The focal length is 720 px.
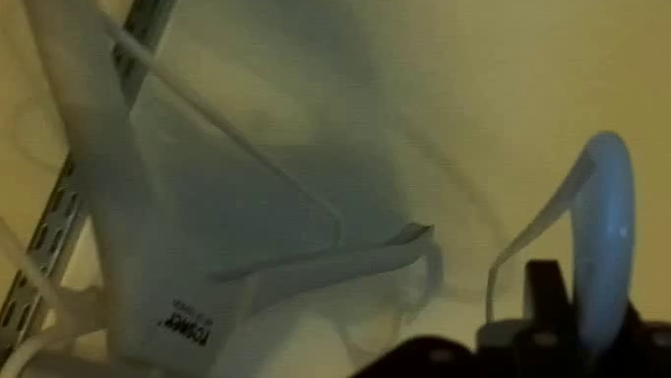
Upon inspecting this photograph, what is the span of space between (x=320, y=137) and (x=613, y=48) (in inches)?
12.86

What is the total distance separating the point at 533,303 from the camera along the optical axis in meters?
0.14

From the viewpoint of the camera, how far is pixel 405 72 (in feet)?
2.32

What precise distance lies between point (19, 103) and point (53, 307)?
176 millimetres

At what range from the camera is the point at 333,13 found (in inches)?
28.11

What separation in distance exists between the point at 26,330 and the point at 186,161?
18.6cm

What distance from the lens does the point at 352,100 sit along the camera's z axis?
0.69 meters

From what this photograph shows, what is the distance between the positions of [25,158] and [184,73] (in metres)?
0.15

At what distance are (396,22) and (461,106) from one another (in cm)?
10.6

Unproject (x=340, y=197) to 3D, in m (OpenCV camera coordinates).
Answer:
(0.006, 0.008, 0.670)

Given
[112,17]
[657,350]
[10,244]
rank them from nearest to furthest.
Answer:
[657,350] < [10,244] < [112,17]

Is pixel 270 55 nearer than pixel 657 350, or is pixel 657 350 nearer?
pixel 657 350

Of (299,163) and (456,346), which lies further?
(299,163)

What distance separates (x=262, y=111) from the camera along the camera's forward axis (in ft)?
2.24

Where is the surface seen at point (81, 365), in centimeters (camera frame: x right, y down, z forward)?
(-20.4, 14.4, 60.9)

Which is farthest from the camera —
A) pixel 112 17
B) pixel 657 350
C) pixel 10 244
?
pixel 112 17

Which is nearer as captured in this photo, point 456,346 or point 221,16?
point 456,346

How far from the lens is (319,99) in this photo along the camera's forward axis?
0.69 m

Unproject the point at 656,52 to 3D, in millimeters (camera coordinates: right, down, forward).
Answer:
(343, -147, 745)

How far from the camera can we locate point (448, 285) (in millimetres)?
661

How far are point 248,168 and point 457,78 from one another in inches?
8.76

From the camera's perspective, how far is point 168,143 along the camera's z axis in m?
0.66

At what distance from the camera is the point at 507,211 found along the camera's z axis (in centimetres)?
68.4
